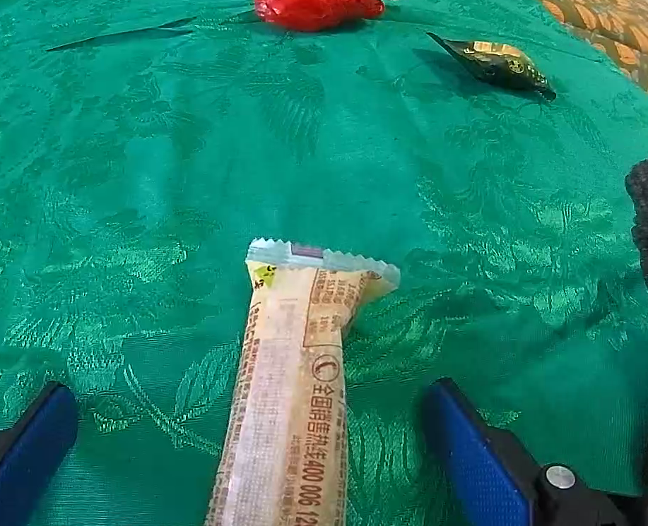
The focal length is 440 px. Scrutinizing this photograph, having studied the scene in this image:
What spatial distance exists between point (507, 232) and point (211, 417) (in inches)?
5.04

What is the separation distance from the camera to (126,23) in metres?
0.243

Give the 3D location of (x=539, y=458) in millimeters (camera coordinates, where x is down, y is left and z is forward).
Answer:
(56, -67, 108)

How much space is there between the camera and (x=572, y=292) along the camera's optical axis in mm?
148

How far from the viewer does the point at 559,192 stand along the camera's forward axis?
7.34 inches

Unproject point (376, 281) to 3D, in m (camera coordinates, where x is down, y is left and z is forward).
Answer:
(0.005, -0.014, 0.114)

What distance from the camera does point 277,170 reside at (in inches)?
6.51

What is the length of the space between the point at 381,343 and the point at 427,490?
4.5 centimetres

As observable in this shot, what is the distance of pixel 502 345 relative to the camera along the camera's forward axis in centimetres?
13.0

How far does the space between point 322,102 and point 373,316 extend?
11.7 centimetres

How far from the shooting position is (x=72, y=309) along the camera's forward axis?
0.384 ft

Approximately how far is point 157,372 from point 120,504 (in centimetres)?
3.9

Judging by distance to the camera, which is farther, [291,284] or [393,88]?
[393,88]

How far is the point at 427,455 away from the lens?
10.7 centimetres

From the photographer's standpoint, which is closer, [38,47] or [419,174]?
[419,174]

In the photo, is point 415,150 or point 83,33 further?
point 83,33

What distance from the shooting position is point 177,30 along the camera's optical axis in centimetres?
23.8

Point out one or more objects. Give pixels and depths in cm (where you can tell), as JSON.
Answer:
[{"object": "orange patterned quilt", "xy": [639, 32]}, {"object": "crumpled red plastic bag", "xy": [321, 0], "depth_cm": 23.8}, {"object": "beige snack-bar wrapper", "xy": [287, 434], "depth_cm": 8.3}, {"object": "green bedspread", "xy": [3, 193], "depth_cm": 14.2}, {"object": "dark green-and-gold wrapper", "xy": [497, 63], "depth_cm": 23.4}]
